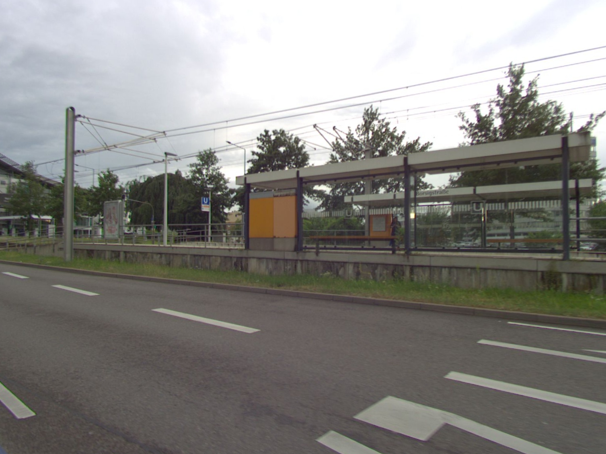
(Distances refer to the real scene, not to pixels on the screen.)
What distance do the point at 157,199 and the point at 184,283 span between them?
46.3 meters

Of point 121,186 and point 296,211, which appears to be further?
point 121,186

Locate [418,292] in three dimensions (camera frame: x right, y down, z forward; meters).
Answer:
(2.69, 1.49, 9.46)

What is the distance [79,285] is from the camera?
12105 millimetres

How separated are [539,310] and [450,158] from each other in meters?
4.46

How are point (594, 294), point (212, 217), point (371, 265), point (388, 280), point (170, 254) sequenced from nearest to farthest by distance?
point (594, 294)
point (388, 280)
point (371, 265)
point (170, 254)
point (212, 217)

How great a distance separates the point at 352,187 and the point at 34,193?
190 feet

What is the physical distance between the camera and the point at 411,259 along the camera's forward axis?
10.8m

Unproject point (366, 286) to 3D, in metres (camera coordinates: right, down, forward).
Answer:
(1.61, 1.44, 10.12)

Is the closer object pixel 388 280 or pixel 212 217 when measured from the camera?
pixel 388 280

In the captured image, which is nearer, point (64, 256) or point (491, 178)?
point (64, 256)

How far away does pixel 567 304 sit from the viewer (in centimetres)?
771

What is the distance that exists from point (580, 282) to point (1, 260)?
80.2ft

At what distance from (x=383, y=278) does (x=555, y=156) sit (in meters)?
4.95

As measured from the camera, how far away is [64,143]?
63.2 feet

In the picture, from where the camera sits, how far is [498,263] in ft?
31.7

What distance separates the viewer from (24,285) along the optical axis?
12.2 m

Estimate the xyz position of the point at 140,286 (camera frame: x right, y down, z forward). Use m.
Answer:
(-4.86, 1.74, 11.84)

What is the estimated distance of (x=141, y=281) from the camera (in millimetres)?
13230

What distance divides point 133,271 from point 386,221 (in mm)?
13160

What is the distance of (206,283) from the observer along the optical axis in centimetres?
1172

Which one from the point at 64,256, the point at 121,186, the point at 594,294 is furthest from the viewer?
the point at 121,186

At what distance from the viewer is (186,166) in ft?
160
